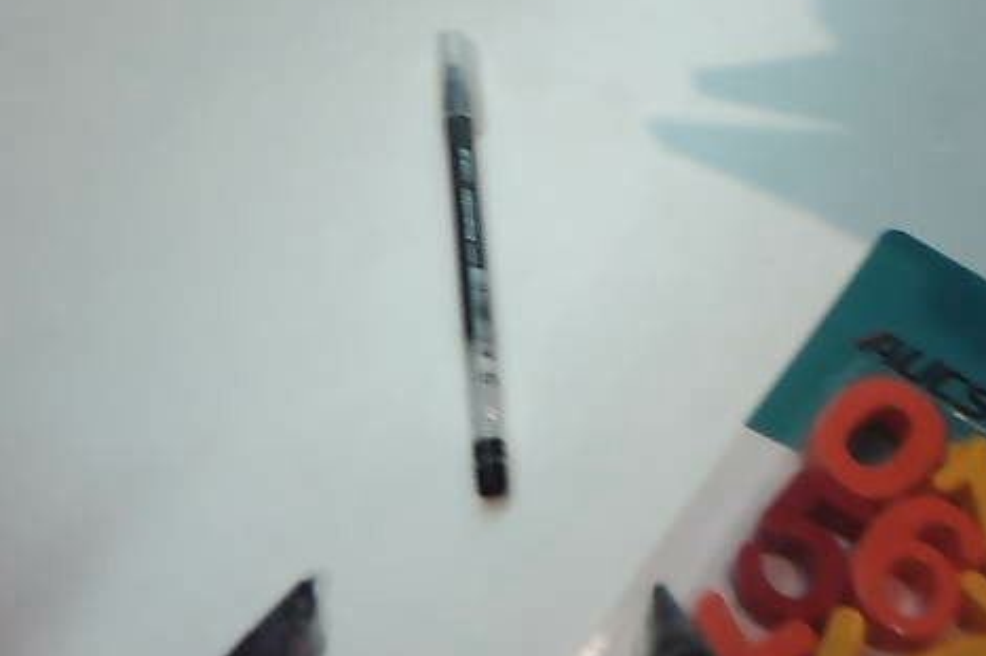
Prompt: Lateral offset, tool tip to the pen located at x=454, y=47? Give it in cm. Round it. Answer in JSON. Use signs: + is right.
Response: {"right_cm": -3}

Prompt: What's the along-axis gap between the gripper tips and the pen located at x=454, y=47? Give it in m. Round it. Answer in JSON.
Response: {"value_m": 0.23}

